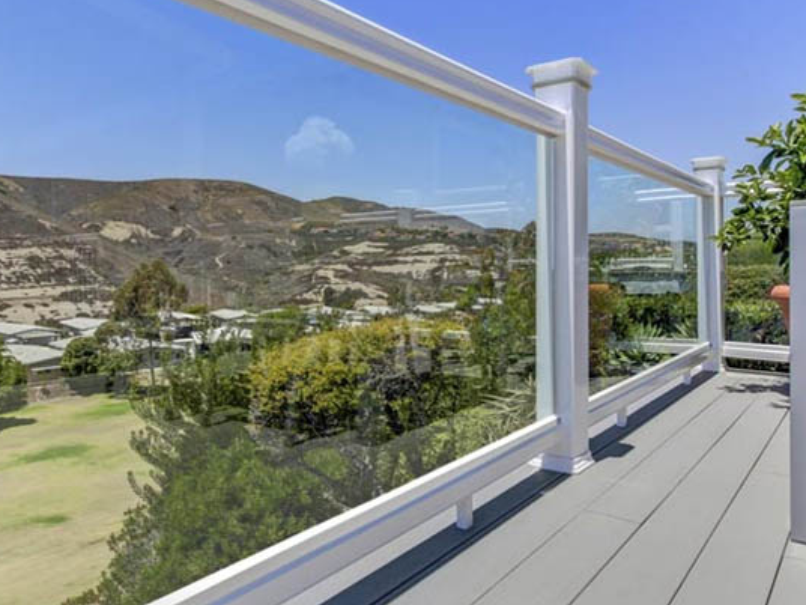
- Confirm or deny: the white support column located at (566, 261) is wider than 0.06 m. Return a boolean.
- True
- Before I go further, how long is the white support column located at (566, 261)?
- 1.16 m.
- The white support column located at (566, 261) is how far from the camera?
- 2.06 m.
